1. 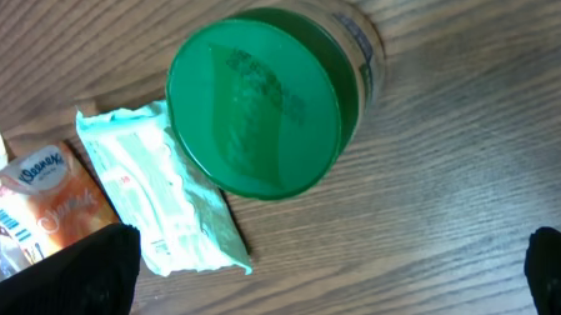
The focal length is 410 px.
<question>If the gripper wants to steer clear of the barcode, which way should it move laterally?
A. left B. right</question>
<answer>B. right</answer>
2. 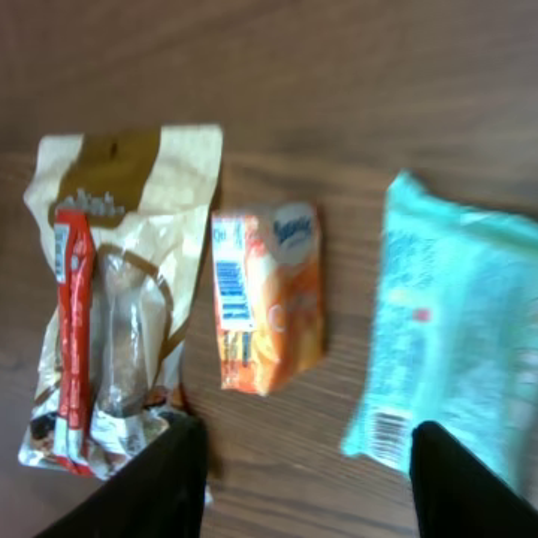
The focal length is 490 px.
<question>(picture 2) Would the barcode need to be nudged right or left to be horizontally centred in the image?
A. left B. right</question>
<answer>A. left</answer>
